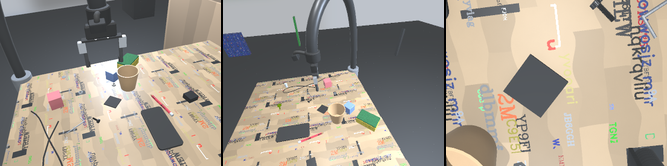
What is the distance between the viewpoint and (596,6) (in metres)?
0.302

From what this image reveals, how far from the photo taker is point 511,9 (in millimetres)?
303

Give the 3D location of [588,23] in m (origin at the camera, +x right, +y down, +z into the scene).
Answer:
(0.032, -0.060, 0.306)

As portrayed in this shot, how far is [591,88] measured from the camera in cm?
32.3

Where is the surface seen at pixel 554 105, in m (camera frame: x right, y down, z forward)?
(-0.002, 0.024, 0.328)

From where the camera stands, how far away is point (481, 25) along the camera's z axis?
0.307 meters

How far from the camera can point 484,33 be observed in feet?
1.014

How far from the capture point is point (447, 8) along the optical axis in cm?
29.9

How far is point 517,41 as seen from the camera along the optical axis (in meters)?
0.311

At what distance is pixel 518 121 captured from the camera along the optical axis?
33.2 cm

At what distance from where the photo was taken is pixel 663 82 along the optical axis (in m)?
0.321
